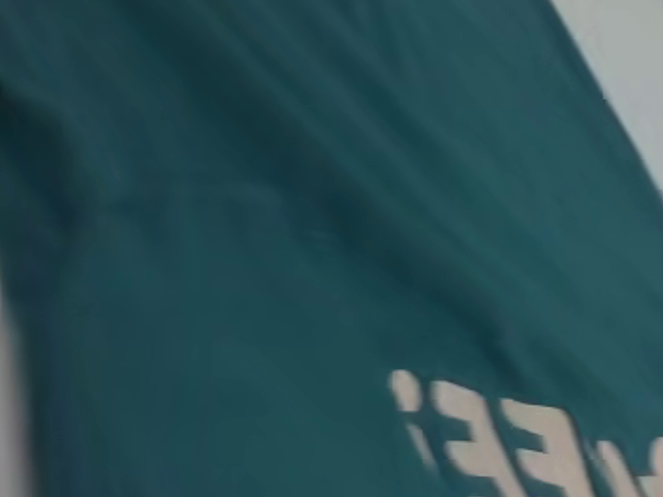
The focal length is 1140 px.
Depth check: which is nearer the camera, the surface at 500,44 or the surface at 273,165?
surface at 273,165
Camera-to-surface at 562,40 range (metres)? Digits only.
0.734
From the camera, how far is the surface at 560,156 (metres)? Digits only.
0.604
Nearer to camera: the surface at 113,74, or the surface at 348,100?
surface at 113,74
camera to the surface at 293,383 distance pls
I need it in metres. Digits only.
0.303
